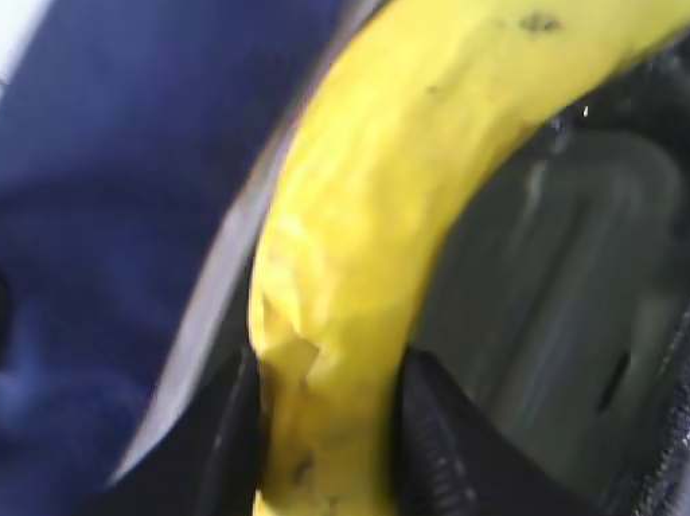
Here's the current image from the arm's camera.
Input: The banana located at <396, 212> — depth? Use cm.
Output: 9.7 cm
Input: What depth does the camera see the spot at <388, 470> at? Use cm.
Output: 10.6 cm
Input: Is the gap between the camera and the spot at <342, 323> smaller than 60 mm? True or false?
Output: False
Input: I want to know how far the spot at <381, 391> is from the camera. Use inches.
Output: 4.0 in
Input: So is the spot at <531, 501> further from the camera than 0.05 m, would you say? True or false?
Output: True
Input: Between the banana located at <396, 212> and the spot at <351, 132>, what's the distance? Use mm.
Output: 13 mm
